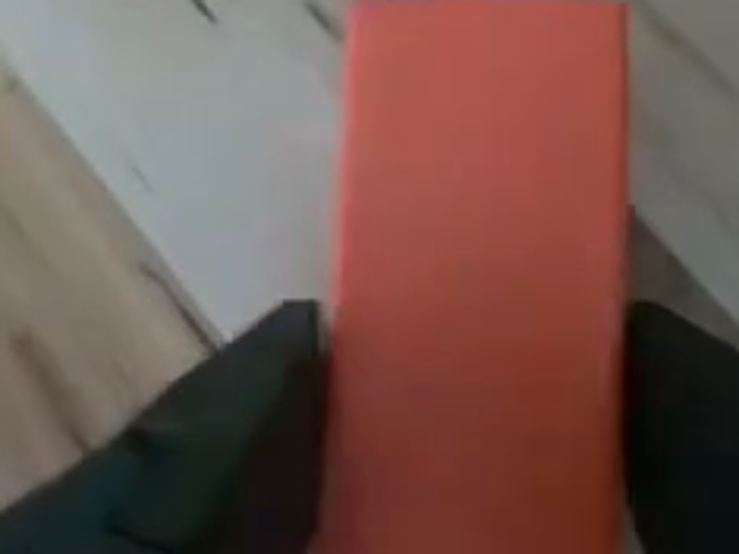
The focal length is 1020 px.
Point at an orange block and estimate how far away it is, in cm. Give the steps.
Location: (470, 486)
Edge pixels: (337, 296), (619, 314)
Size in the image = √((619 − 337)² + (314 − 296)²) = 283 px
Actual size ≈ 2.6 cm
Depth = focal length × actual size ÷ size in the image = 1020 × 2.6 ÷ 283 = 9.4 cm
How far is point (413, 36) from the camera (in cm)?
10.0
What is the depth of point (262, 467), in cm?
7.3
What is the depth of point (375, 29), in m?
0.100
